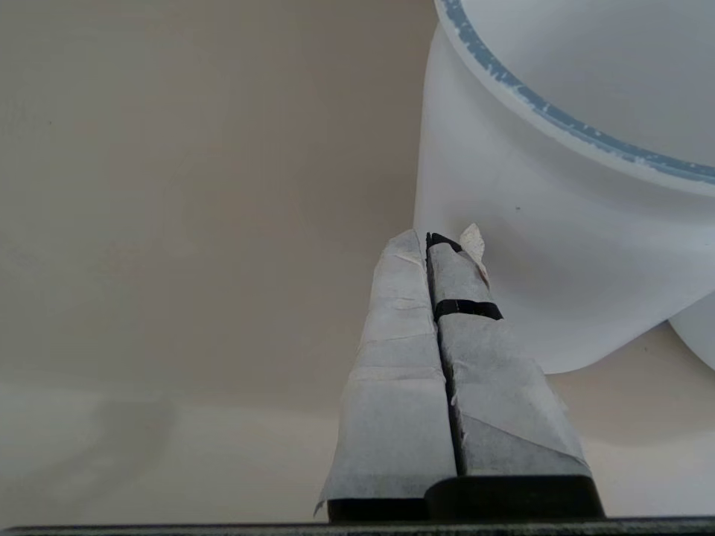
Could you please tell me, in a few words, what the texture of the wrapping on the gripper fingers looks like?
Wrinkled, with torn edges
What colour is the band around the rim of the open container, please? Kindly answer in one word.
Blue
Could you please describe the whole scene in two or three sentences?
A gripper with two closed fingers wrapped in pale tape reaches in from the bottom of the view, over a plain beige surface. Beside it on the right is a rounded white container with an open top, and part of another white object shows at the right edge. A soft shadow falls on the lower left of the surface.
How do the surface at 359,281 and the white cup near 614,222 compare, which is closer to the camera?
The white cup near 614,222
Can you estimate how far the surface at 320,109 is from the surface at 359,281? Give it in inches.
4.2 inches
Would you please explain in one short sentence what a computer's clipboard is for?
It temporarily holds copied or cut data so that it can be pasted elsewhere.
